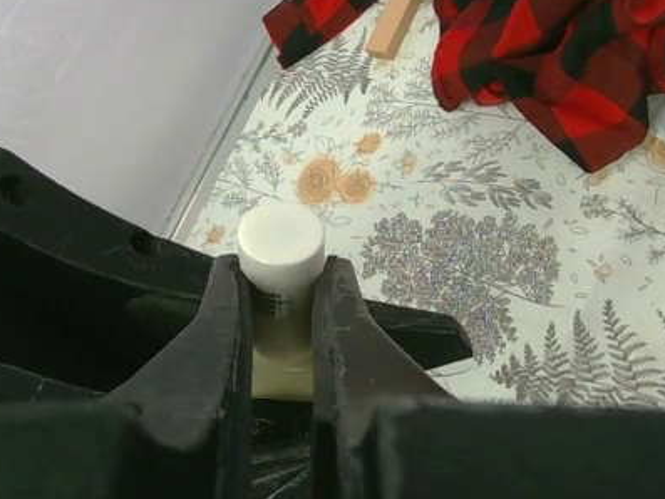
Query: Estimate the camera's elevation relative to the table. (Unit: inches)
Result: 18.1
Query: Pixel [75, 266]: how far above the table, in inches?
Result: 14.6
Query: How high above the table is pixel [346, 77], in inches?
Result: 0.0
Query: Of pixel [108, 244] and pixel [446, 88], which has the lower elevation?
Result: pixel [446, 88]
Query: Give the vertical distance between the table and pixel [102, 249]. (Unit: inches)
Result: 14.3
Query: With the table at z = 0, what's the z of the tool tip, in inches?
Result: 13.7
